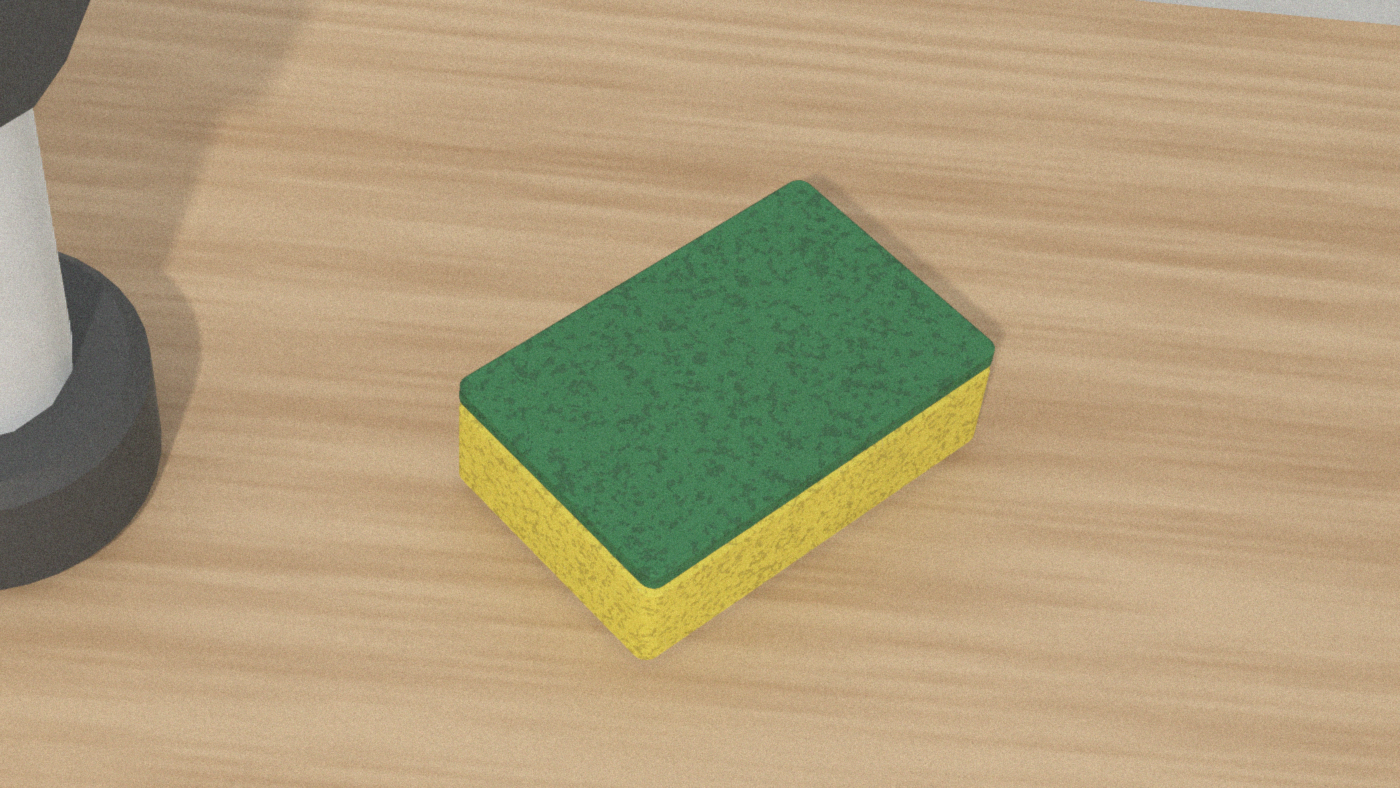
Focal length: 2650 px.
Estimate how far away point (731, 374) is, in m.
0.568
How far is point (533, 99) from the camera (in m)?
0.663
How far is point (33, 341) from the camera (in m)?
0.530
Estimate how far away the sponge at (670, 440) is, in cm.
59.0
